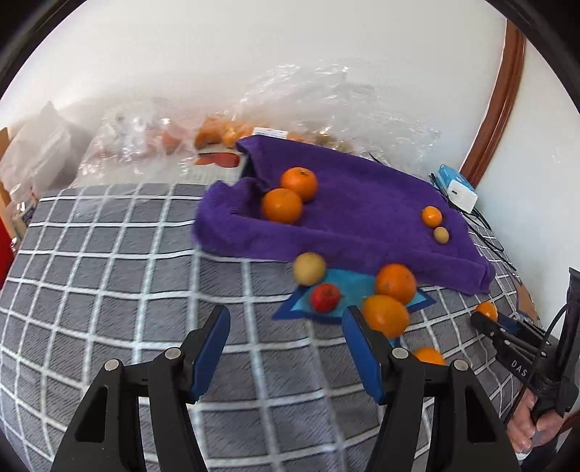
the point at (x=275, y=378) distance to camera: 12.6 centimeters
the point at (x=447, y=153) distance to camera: 48.3 centimeters
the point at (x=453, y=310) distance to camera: 19.7 centimeters
